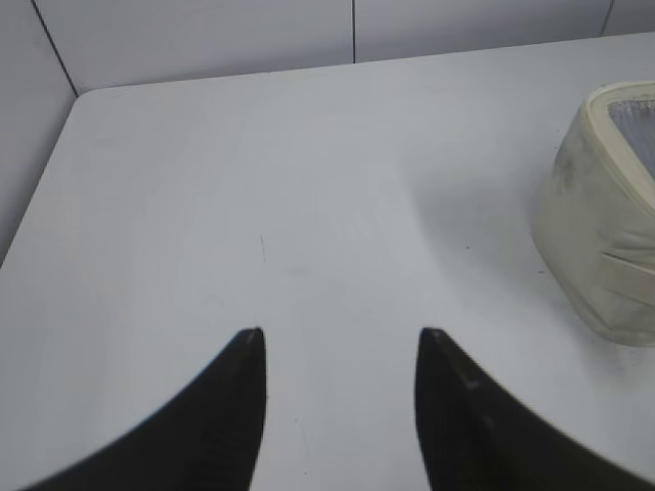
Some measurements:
The spot at (303,265) has a depth from the camera of 17.6 inches.
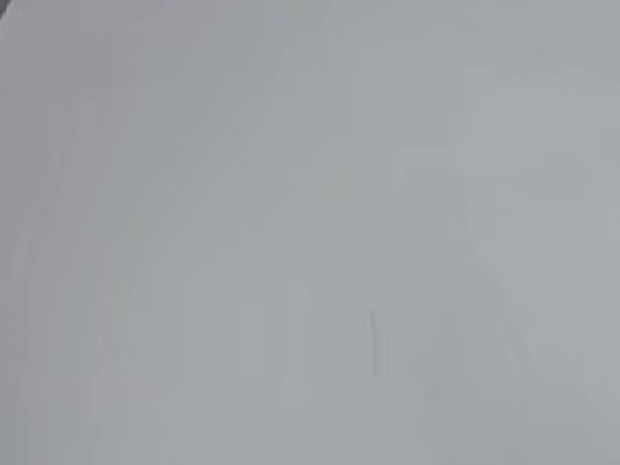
The spot at (555,29) has a depth from the camera of 24.7 inches.
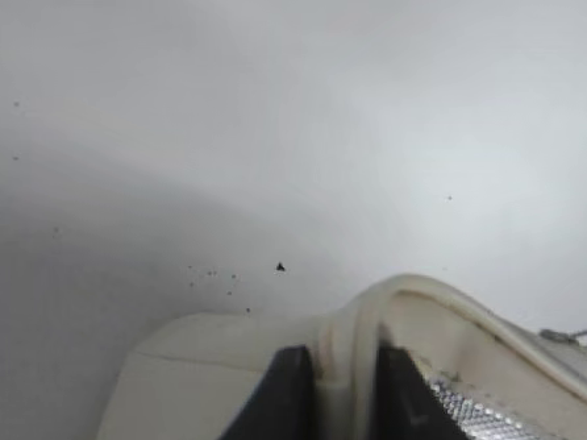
The spot at (473,92) has a depth from the camera of 12.0 inches.
